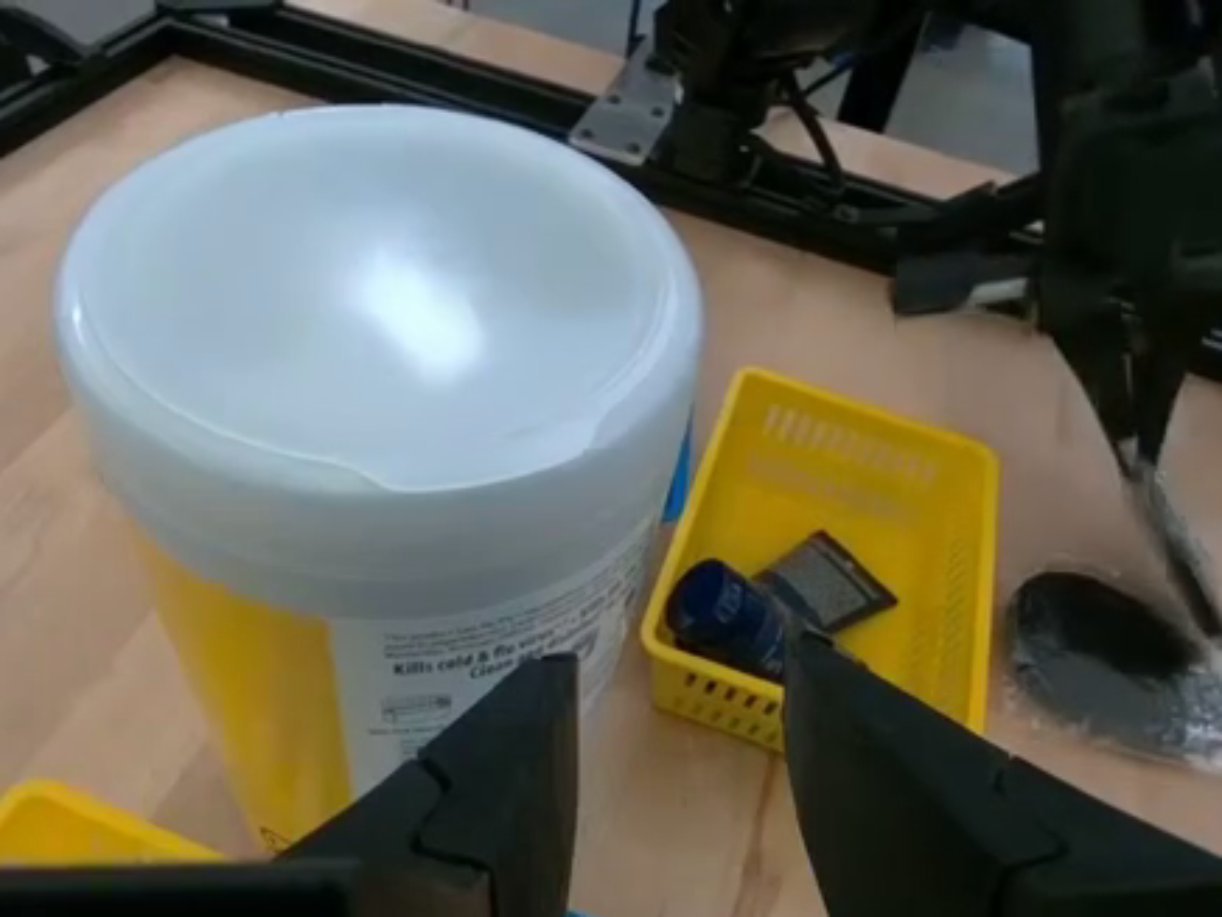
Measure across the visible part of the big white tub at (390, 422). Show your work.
Actual size ≈ 9.7 cm
Opposite edges: (142, 534), (700, 293)
Size in the image = √((700 − 142)² + (534 − 293)²) = 608 px
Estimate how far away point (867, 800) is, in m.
0.081
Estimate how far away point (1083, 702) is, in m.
0.365
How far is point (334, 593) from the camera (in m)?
0.132
